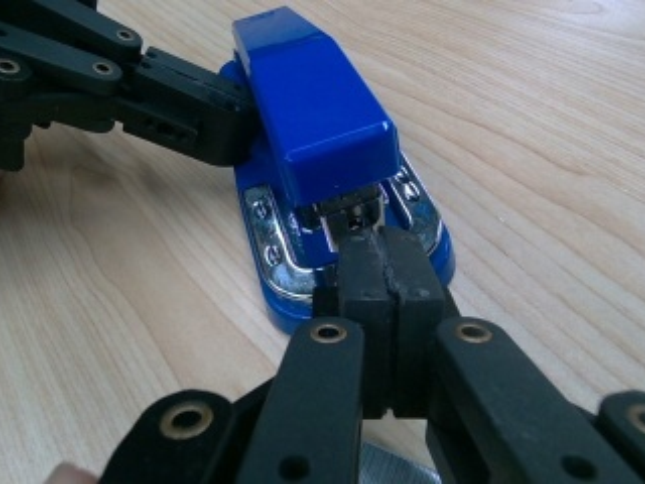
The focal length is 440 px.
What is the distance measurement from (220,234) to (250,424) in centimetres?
9.9

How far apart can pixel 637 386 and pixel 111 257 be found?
163 mm

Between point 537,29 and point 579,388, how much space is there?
16.2 centimetres

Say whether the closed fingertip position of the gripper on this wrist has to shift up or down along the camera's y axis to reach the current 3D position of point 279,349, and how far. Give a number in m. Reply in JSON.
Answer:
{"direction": "down", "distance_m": 0.024}

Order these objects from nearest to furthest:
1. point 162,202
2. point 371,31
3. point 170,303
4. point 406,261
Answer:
point 406,261 → point 170,303 → point 162,202 → point 371,31

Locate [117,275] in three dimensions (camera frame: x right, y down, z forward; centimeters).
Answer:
(-6.9, 1.1, 15.0)

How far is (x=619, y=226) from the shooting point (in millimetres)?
131

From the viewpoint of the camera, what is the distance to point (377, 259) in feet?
0.286

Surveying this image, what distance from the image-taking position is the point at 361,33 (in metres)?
0.212

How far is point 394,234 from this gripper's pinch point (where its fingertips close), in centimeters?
2.0

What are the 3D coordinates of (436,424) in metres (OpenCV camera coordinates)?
(0.020, 0.031, 0.074)

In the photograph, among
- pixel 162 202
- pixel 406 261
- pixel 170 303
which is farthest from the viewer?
pixel 162 202

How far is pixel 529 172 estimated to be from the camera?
14.8 cm

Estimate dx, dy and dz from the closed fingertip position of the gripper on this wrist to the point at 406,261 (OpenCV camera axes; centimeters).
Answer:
(0.3, -0.3, -2.8)

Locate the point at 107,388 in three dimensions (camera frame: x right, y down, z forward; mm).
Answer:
(-61, 42, 128)

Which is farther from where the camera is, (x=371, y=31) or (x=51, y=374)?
(x=371, y=31)

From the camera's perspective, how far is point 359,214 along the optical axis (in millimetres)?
95

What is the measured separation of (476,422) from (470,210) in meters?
0.098

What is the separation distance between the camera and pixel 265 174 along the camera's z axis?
144mm

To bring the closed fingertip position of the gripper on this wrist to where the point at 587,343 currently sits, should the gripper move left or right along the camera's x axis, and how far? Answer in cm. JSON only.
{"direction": "right", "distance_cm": 5.7}

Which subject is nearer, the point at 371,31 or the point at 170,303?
the point at 170,303

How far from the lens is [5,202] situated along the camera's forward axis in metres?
0.181

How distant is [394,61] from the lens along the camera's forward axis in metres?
0.195

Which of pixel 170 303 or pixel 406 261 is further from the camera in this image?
pixel 170 303

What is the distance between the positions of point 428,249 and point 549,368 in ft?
0.143

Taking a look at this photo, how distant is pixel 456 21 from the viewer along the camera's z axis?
8.11 inches

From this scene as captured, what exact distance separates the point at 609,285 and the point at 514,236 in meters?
0.029
